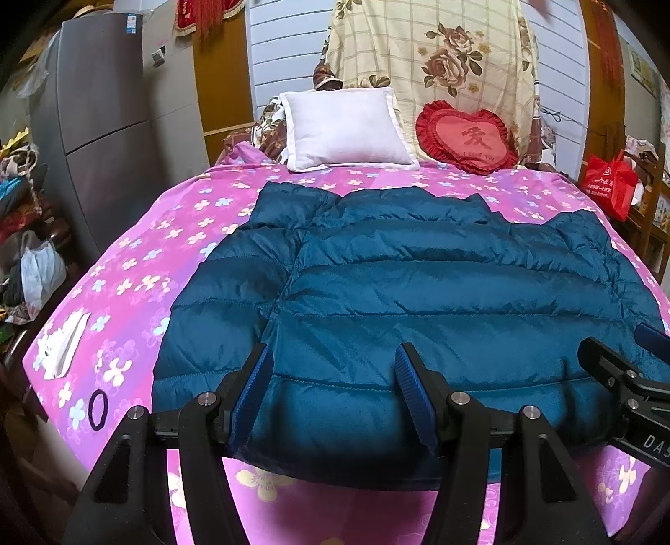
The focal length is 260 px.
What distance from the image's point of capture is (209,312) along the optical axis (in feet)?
0.549

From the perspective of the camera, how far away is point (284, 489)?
0.140 m

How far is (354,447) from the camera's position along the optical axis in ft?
0.369

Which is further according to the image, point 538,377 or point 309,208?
point 309,208

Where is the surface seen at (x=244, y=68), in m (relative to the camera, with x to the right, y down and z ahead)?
(-0.443, -1.037, 0.876)

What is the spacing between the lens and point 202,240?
42.7 centimetres

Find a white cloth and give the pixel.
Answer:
(63, 344)

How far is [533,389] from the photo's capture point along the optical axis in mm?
108

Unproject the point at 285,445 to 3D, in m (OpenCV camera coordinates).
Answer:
(-0.027, 0.090, 0.119)

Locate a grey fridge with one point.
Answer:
(105, 126)

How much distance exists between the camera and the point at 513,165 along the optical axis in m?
0.815

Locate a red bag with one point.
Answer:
(612, 185)

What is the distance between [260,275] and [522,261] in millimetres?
225

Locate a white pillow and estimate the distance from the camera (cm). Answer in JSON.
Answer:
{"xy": [344, 130], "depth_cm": 70.7}

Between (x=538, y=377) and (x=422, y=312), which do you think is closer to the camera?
(x=538, y=377)

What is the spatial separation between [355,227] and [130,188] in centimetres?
132.2

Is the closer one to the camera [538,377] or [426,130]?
[538,377]

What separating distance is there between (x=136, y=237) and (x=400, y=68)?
42.16 inches

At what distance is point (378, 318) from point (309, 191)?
7.64 inches

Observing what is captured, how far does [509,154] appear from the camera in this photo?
812 millimetres

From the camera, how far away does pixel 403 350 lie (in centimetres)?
11.4

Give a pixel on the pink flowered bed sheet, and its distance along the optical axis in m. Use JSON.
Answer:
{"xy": [138, 260], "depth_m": 0.394}

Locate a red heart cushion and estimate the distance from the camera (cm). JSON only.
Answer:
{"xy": [465, 136], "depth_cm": 81.2}
